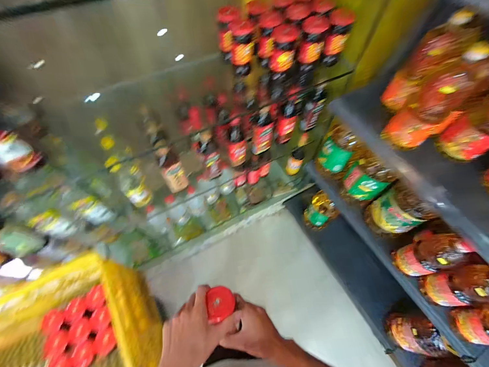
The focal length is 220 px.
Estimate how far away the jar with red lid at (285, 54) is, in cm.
63.6
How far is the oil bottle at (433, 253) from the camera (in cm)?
75.1
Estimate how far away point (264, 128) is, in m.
0.811
